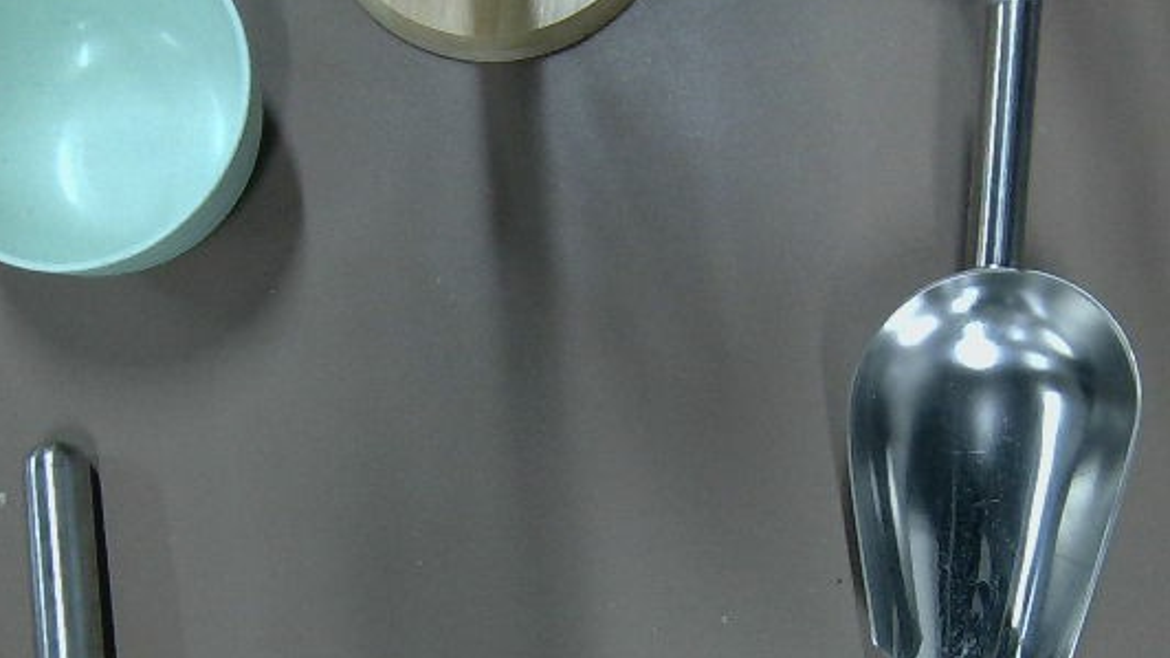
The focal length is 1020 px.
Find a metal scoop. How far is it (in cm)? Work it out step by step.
Position in the image: (992, 496)
Opposite edges: (876, 333), (1124, 333)
Span in the image = 1124 - 876 = 248 px
True span: about 7.9 cm
Distance = focal length * true span / span in the image = 1020 * 7.9 / 248 = 32.5 cm
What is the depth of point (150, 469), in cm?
41.2
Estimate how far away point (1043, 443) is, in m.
0.347
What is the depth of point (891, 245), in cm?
39.2
